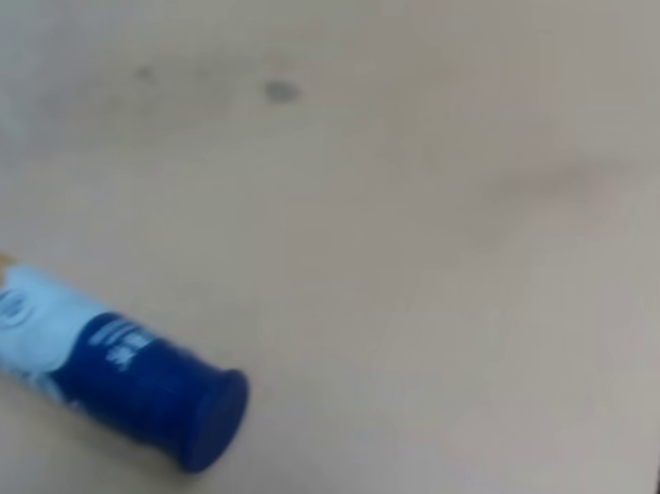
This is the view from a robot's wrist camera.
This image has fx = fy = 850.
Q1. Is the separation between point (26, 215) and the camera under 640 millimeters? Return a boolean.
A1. True

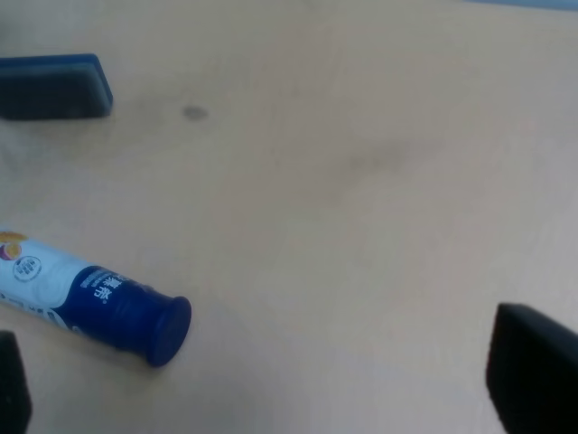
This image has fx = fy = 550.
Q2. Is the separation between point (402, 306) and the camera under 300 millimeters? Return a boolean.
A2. False

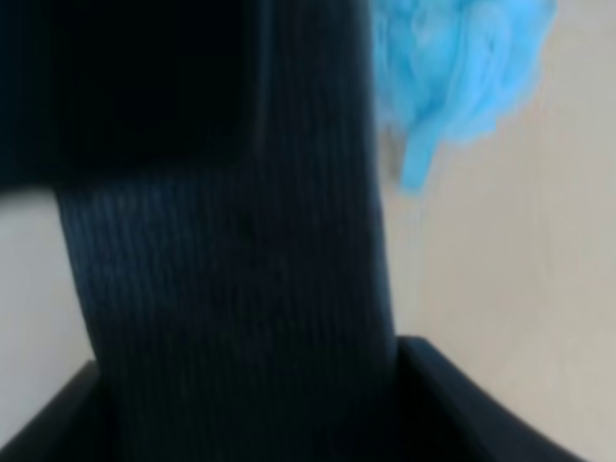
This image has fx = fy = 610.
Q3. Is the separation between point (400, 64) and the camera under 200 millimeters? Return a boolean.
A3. False

